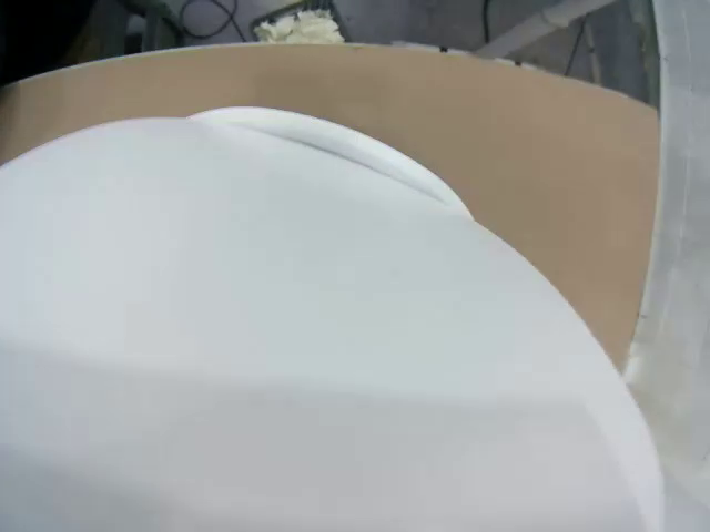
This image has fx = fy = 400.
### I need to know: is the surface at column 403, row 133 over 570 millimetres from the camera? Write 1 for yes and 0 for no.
0

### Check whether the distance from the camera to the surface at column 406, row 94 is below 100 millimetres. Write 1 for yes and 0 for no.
0

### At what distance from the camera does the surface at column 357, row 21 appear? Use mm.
984

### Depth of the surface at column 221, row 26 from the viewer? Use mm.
935

